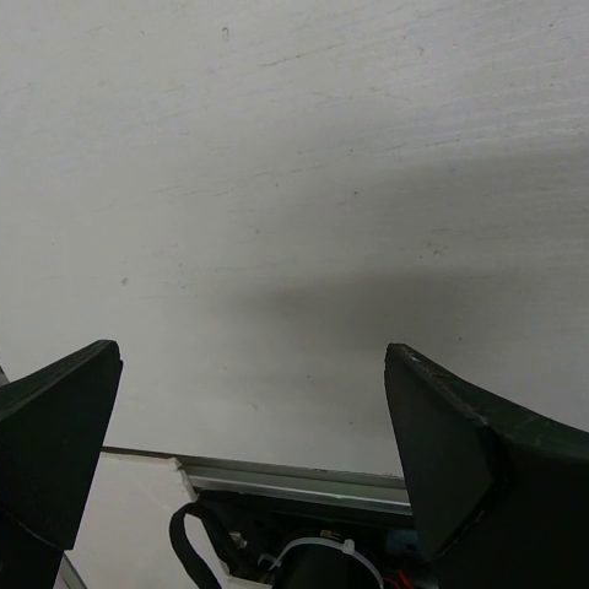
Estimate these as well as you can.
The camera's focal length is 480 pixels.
The TCP must translate sideways to align with the metal rail seen at (301, 481), by 3 centimetres right.
